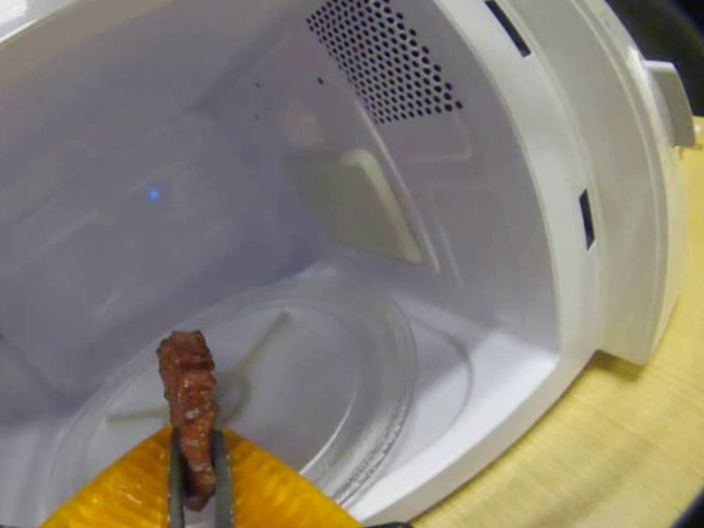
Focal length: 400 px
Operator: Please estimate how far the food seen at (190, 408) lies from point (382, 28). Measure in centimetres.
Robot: ~17 centimetres
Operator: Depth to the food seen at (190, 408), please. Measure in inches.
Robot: ~5 inches
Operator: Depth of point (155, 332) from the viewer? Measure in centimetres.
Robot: ~28 centimetres
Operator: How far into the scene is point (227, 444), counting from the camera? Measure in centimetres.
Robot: ~12 centimetres
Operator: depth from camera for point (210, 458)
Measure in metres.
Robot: ~0.11 metres
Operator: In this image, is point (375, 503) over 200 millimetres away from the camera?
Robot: no
